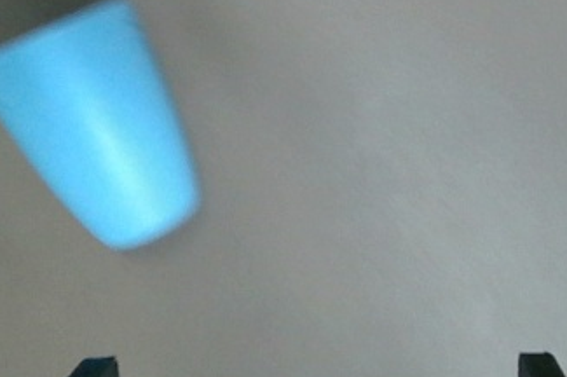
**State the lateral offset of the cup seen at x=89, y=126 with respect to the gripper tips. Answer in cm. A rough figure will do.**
11 centimeters to the left

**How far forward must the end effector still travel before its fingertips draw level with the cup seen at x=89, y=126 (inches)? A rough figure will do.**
6 inches

